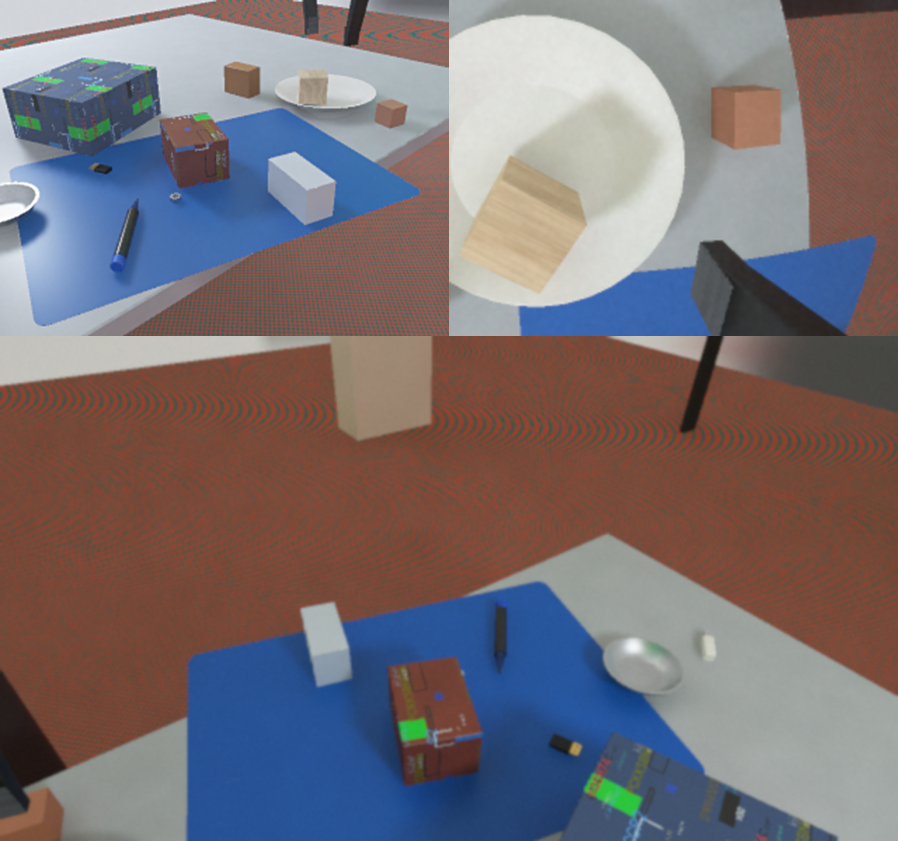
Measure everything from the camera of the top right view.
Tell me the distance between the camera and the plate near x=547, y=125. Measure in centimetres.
22.7
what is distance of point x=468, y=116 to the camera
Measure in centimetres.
20.9
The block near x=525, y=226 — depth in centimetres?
18.7
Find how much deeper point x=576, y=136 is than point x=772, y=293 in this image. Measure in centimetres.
12.2
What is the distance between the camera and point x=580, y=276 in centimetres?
25.0
